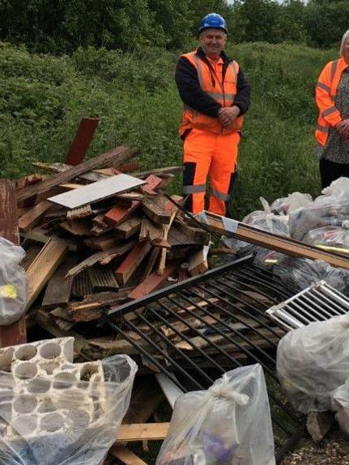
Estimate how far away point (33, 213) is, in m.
4.297
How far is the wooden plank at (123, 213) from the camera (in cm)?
400.4
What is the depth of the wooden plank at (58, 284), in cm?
365.6
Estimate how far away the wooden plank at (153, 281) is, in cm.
391.4
